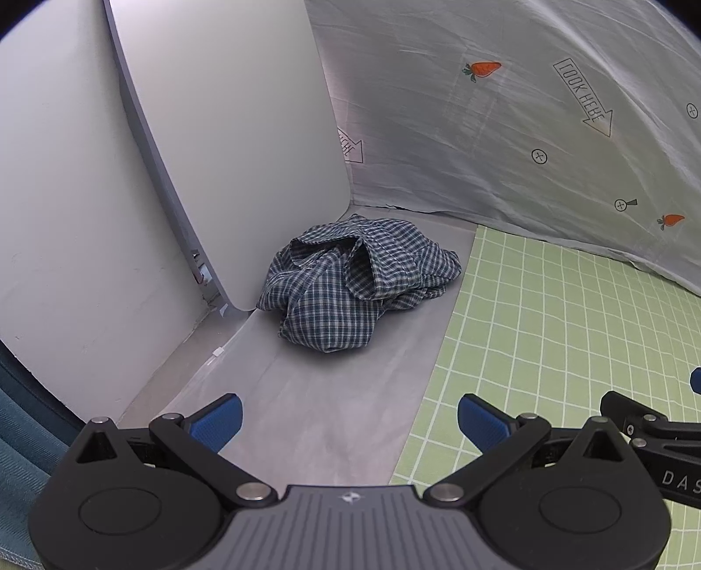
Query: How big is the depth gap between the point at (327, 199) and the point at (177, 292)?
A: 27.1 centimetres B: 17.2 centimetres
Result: B
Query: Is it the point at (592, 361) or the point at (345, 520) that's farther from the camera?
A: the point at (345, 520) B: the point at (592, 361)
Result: B
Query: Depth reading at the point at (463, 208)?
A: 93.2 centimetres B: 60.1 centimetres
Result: B
